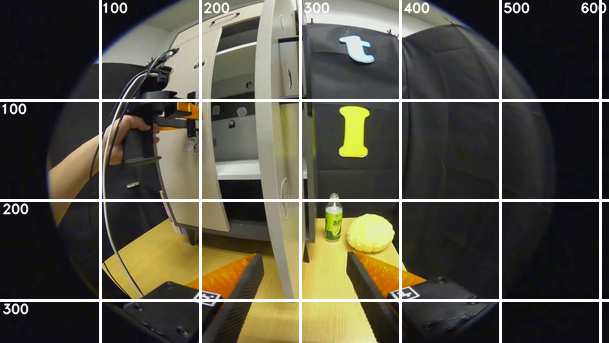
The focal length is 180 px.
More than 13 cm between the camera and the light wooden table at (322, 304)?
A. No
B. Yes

B

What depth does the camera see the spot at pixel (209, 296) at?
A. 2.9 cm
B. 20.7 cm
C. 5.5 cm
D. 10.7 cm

C

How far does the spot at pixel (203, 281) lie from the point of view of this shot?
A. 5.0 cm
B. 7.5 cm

B

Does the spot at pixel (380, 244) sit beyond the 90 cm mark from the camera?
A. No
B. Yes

A

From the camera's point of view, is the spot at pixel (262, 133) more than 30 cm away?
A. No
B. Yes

A

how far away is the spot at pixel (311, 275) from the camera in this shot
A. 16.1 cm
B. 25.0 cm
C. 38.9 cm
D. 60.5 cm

C

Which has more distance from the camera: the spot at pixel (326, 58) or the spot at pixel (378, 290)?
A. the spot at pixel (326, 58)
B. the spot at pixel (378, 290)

A

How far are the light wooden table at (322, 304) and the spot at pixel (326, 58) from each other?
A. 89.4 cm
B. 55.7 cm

A

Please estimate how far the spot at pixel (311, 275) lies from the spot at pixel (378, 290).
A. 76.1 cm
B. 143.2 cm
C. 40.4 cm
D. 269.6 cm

C

